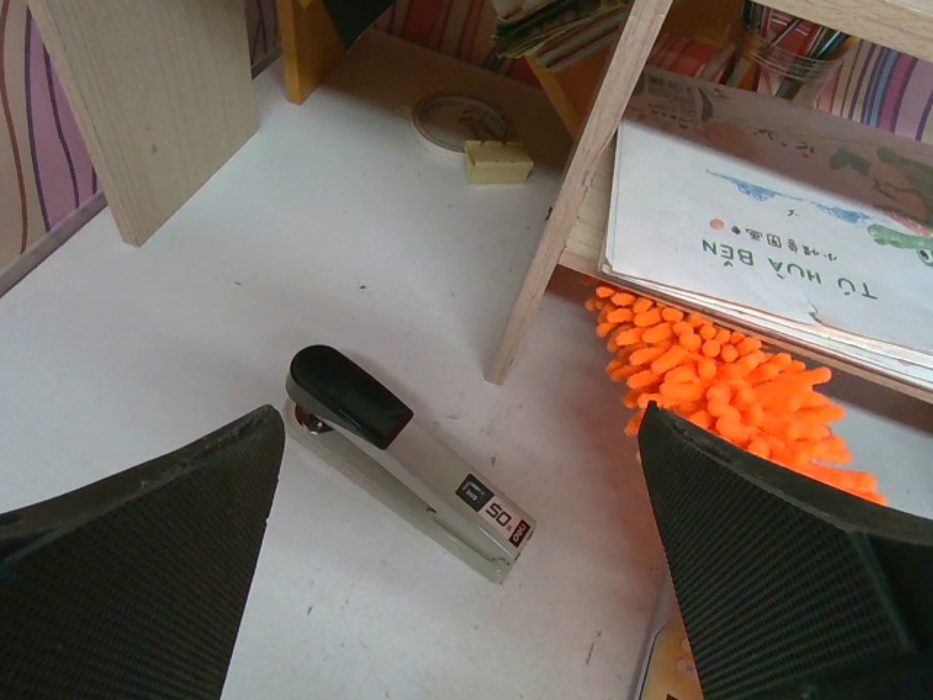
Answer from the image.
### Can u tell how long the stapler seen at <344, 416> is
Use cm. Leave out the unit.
13.9

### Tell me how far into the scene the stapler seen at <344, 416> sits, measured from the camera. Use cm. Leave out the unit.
27.3

